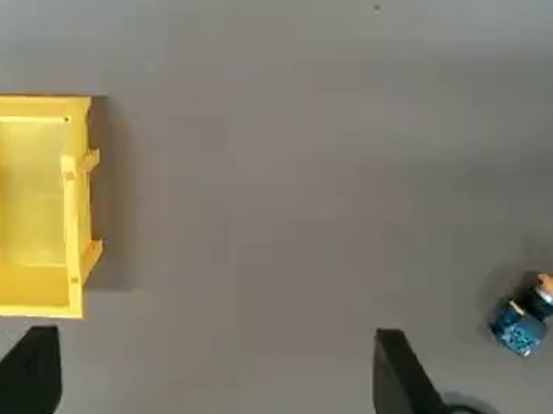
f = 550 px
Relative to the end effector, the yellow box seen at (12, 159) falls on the left.
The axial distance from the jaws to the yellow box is 34.5 centimeters.
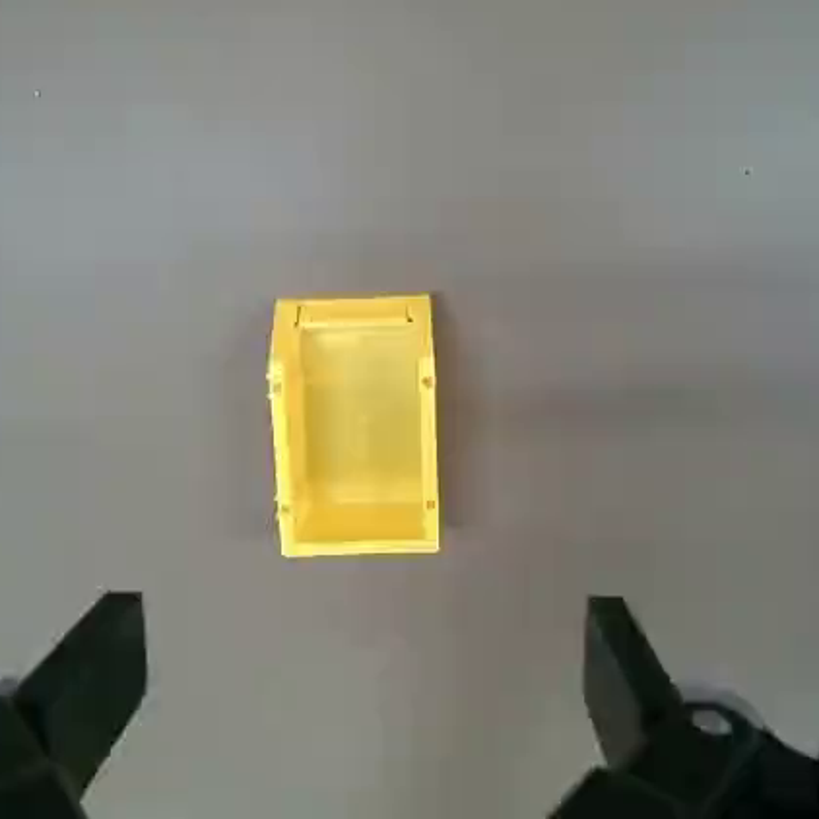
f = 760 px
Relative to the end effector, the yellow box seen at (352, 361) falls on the left.
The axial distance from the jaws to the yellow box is 43.4 centimeters.
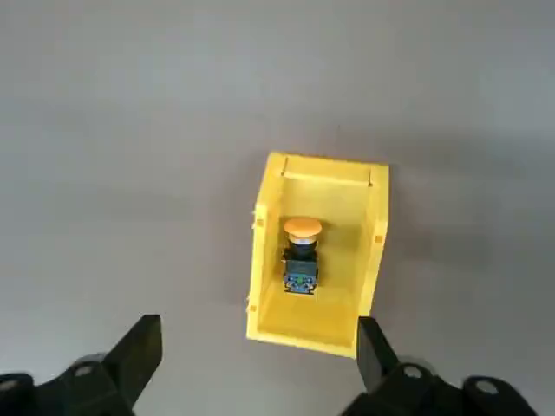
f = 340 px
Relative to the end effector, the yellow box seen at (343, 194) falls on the right.
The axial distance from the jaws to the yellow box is 21.0 centimeters.
